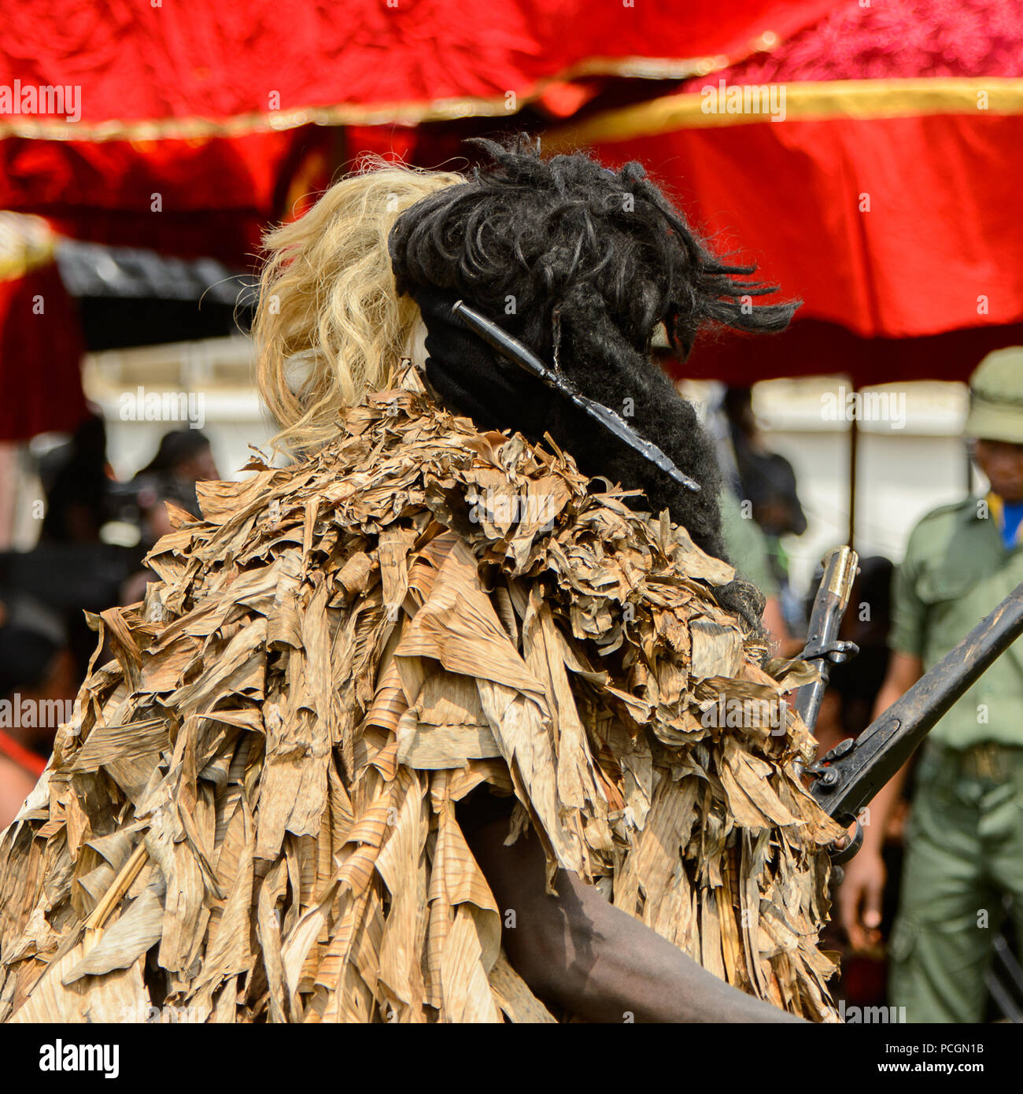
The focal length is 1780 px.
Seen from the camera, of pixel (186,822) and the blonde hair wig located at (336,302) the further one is the blonde hair wig located at (336,302).
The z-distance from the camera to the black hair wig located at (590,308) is 131 centimeters.
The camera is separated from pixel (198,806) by 116 centimeters.
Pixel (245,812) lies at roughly 117 centimeters from the camera.
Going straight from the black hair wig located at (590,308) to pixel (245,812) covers 44 centimeters.
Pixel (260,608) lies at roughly 119 centimeters from the camera.
